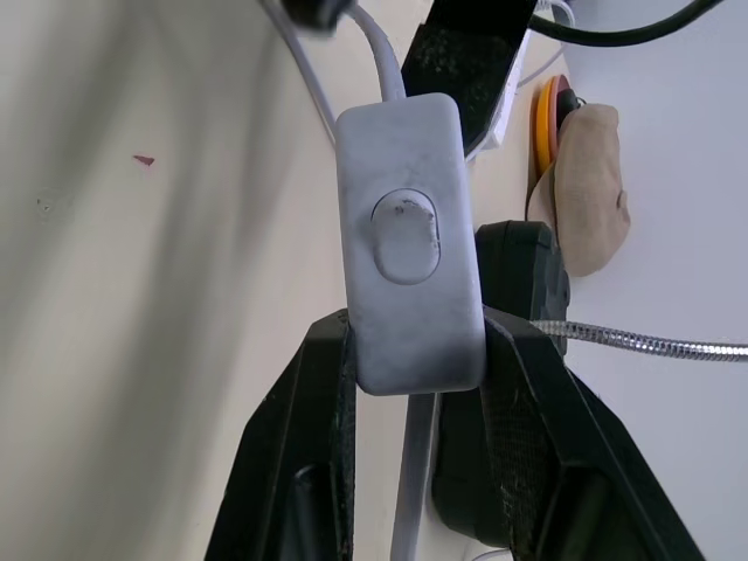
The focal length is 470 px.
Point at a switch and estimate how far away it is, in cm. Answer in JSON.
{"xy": [410, 304], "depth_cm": 8.2}
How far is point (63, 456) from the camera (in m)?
0.128
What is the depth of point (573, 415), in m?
0.062
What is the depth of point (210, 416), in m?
0.168
